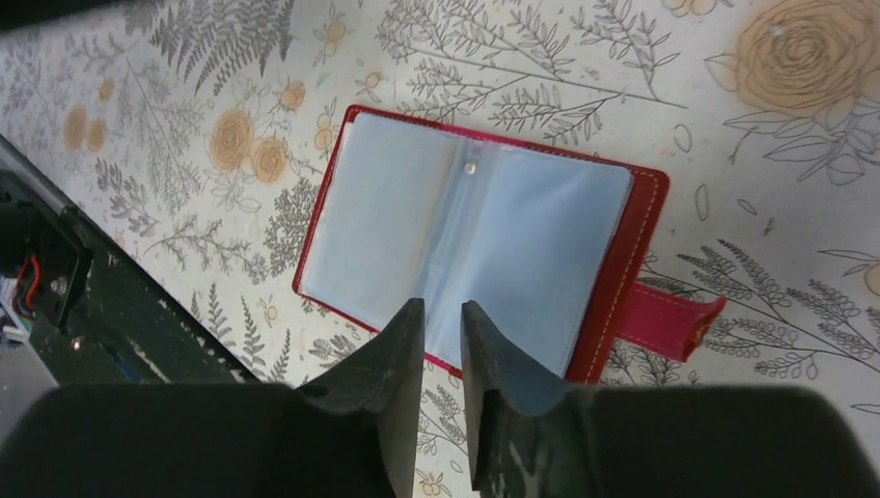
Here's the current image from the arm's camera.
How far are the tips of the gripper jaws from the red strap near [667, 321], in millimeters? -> That's about 77 millimeters.
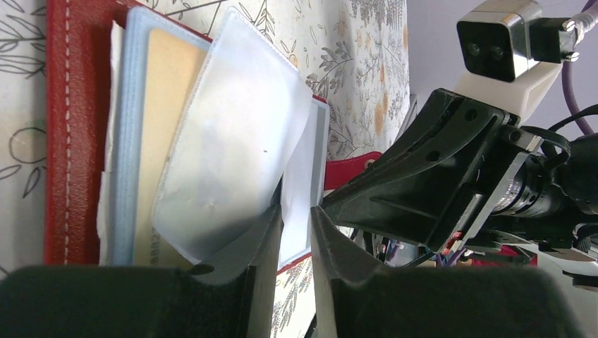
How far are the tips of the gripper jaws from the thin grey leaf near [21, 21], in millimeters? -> That's about 114 millimeters.
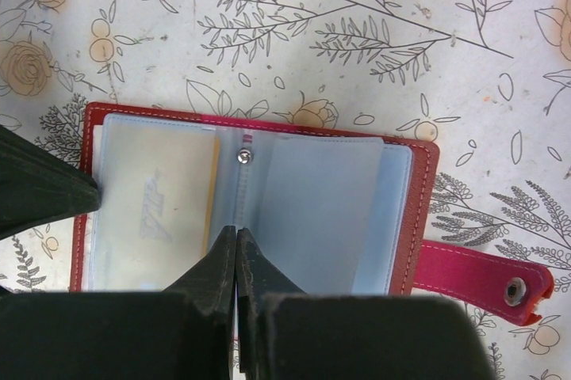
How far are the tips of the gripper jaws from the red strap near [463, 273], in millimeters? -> That's about 94 millimeters.
